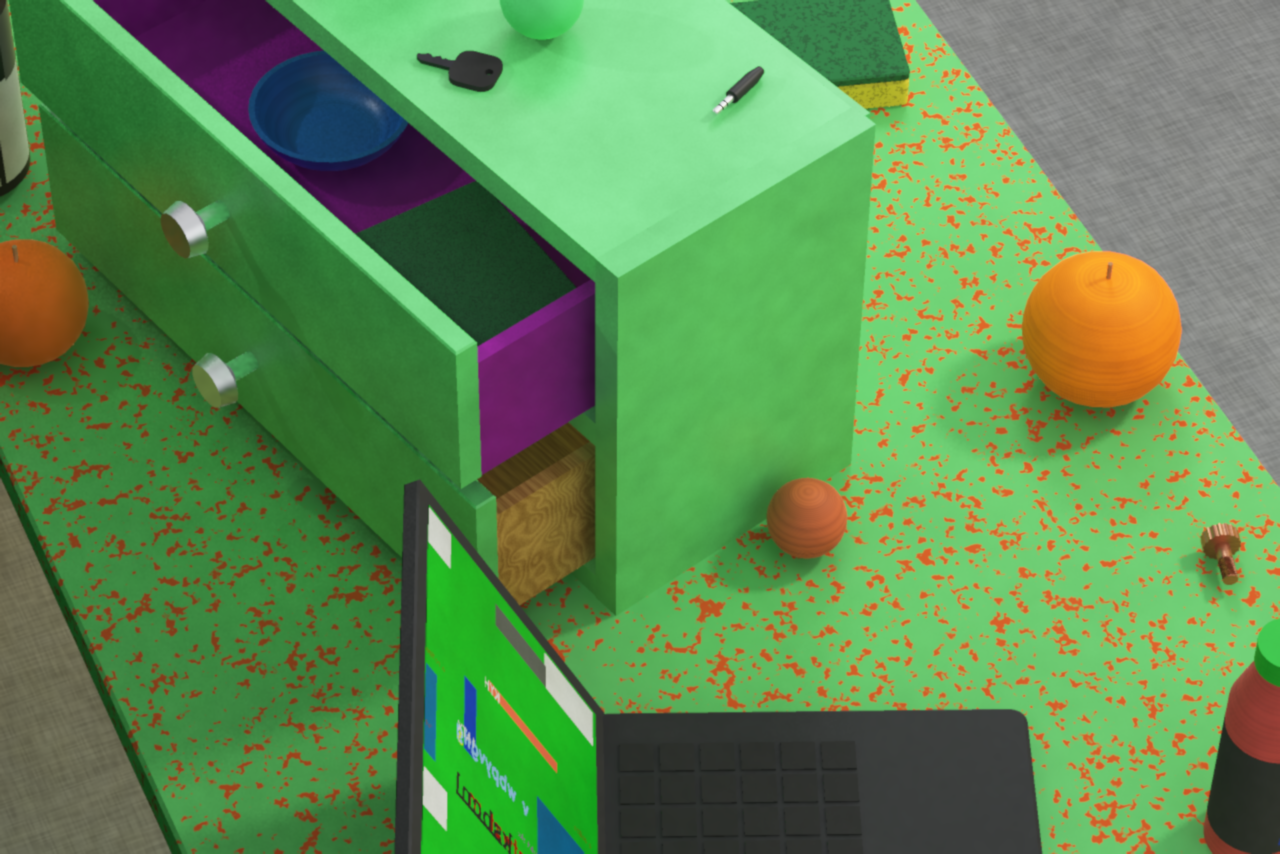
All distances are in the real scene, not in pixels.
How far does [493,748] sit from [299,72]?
0.416 meters

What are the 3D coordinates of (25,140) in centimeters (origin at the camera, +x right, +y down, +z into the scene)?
(-32.9, -15.3, 208.6)

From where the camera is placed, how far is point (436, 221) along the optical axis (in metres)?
1.867

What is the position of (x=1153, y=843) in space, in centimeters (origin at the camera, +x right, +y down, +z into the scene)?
(23.9, 19.4, 181.1)

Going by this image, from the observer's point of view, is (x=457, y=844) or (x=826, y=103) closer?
(x=457, y=844)

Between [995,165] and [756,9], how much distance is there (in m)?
0.163

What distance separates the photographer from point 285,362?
1897mm

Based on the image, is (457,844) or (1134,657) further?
(1134,657)

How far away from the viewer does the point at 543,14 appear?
1.807 m

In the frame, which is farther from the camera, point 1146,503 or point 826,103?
point 1146,503

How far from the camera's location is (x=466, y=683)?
1.696 metres

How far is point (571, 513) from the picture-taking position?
1.867 m

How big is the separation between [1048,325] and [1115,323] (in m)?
0.035

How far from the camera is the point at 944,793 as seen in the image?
181.5 cm

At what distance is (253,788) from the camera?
1.828 metres

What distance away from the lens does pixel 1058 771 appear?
6.034 ft

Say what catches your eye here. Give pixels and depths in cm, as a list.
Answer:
- bowl [321,115]: 194.7 cm
- key [468,69]: 181.4 cm

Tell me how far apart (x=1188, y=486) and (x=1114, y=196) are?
141.0 centimetres
